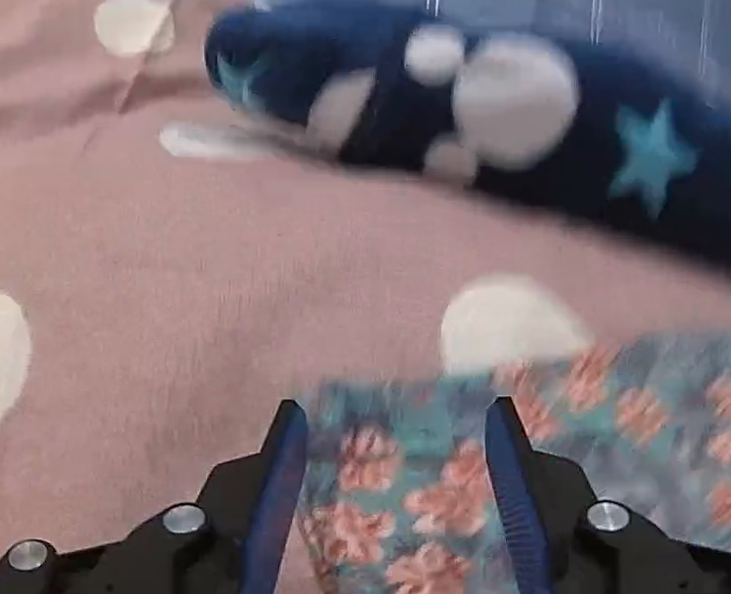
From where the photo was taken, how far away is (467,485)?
13.3 centimetres

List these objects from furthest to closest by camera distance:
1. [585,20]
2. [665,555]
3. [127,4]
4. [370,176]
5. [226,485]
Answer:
[585,20] → [127,4] → [370,176] → [226,485] → [665,555]

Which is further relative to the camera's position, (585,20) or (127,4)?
(585,20)

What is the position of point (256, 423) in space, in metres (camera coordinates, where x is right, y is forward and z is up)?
(-0.029, 0.142, -0.034)

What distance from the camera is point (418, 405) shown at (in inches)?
6.03

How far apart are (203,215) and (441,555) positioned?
147 mm

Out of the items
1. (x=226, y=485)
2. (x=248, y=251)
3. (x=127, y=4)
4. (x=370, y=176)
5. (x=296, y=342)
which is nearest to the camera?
(x=226, y=485)

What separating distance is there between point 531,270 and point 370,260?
70mm

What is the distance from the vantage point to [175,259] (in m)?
0.18

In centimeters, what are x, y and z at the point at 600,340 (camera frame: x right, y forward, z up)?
(8.8, 19.3, -1.7)

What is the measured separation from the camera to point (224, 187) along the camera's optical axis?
22.0 cm

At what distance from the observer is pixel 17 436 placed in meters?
0.12

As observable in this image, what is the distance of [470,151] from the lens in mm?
257

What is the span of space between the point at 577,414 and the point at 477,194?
13.9 centimetres

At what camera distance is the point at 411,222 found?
9.08 inches

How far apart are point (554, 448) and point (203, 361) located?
4.10 inches

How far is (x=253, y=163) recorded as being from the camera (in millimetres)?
241

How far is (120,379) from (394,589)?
0.09m

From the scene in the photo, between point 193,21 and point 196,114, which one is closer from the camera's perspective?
point 196,114

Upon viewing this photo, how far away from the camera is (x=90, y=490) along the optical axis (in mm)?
117

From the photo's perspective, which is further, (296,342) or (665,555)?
(296,342)

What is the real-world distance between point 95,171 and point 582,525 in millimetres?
227

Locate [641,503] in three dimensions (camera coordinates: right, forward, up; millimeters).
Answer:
(83, 144, -64)
